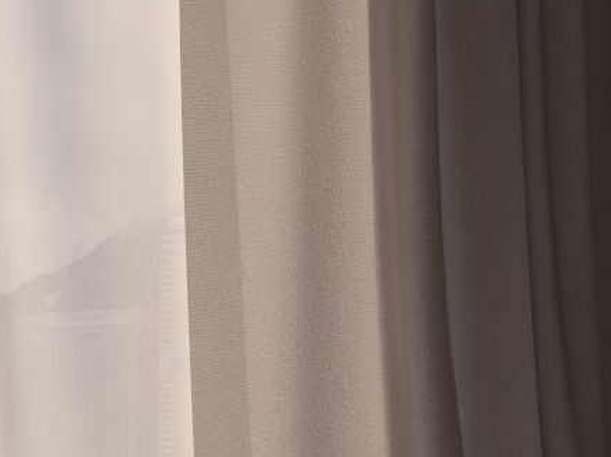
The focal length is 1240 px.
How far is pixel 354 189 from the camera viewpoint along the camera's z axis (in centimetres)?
159

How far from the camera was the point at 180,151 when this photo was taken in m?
1.60

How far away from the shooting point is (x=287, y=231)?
163 centimetres

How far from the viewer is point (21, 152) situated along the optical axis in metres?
1.55

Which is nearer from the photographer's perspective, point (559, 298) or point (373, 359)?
point (373, 359)

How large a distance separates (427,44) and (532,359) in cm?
46

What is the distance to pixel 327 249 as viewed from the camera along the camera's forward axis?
1.60 m

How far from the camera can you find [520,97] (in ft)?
5.67

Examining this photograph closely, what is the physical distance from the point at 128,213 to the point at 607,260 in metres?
0.73

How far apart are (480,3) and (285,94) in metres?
0.31

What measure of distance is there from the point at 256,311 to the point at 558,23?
62 cm

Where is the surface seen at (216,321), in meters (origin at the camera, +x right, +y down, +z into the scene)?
(-0.11, 0.11, 1.59)

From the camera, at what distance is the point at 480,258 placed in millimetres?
1698

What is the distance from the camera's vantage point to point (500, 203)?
1696 millimetres

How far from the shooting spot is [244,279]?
5.26 ft

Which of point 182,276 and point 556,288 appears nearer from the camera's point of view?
point 182,276

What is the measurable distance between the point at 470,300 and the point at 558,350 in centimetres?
14

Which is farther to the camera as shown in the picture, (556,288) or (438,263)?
(556,288)

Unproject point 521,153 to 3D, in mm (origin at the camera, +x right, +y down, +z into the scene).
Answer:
(298, -102, 1712)

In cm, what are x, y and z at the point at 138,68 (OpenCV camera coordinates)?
(-20, -20, 156)

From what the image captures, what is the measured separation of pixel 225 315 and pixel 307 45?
14.1 inches
